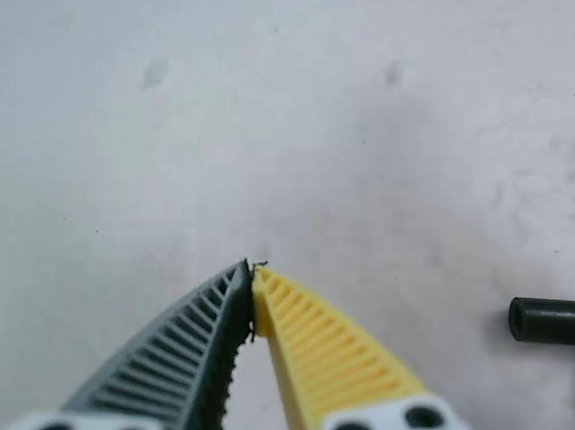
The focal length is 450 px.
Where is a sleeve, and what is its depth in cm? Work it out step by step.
Location: (555, 321)
Edges: (553, 343), (556, 300)
Size in the image = sqrt((556 - 553)^2 + (343 - 300)^2) = 43 px
True size ≈ 1.7 cm
Distance = focal length * true size / size in the image = 450 * 1.7 / 43 = 17.8 cm
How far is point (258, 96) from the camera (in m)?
0.27
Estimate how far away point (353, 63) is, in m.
0.28
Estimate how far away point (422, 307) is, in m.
0.20
